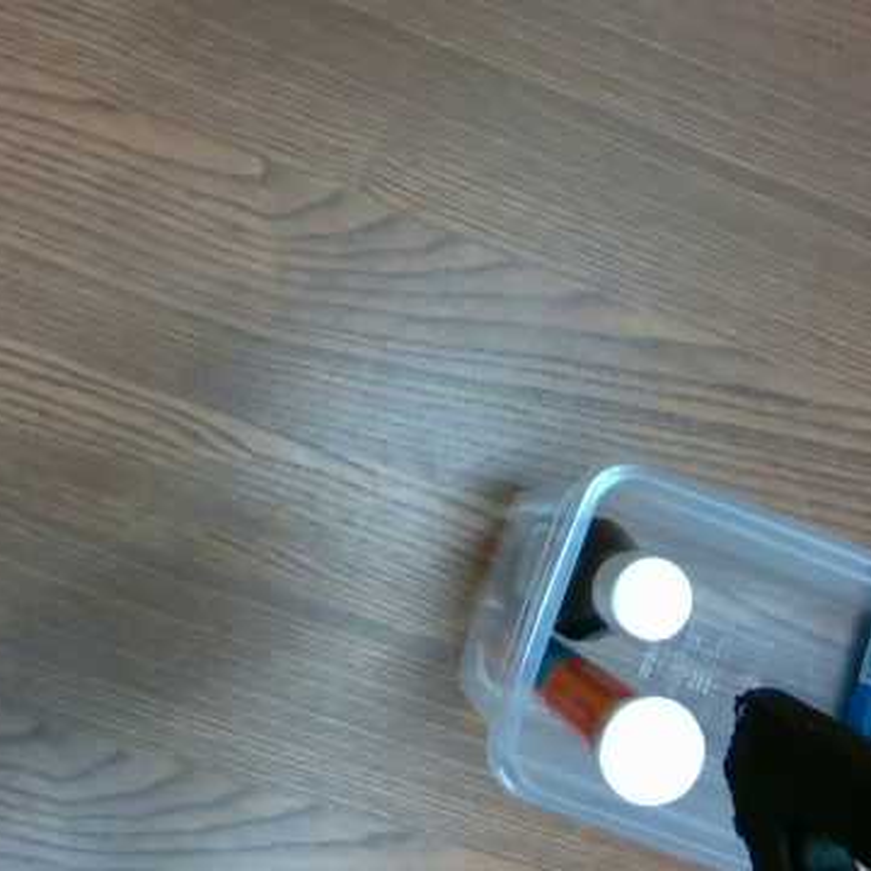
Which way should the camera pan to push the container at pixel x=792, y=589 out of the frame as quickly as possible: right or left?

Left.

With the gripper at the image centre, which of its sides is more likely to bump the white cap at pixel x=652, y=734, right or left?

Right.

